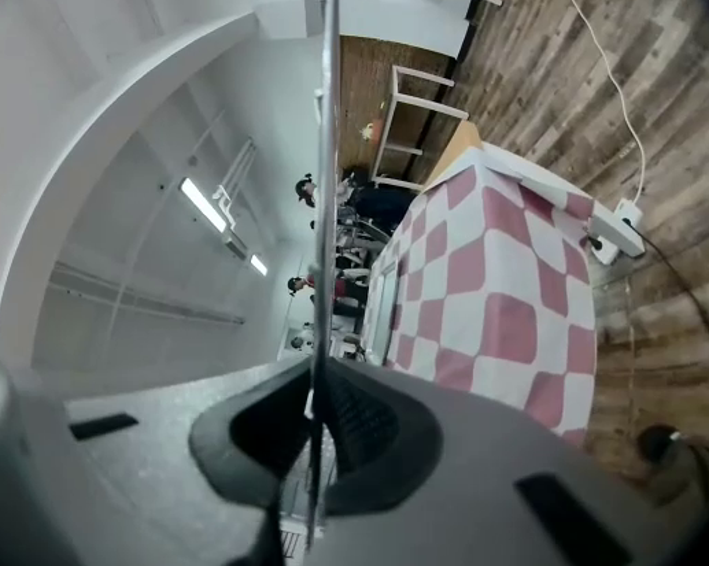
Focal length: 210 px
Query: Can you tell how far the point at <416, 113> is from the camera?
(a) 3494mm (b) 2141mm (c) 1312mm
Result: (b)
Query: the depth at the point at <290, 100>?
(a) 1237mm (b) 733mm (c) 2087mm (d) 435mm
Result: (c)
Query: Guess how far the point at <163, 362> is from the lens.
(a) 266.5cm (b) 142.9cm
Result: (a)
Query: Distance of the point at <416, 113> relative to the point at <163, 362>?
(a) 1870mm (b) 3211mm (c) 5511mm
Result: (c)
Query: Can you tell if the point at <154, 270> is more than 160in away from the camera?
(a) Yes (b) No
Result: (b)
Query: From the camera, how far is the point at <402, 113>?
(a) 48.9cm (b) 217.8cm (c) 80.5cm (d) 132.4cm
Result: (b)
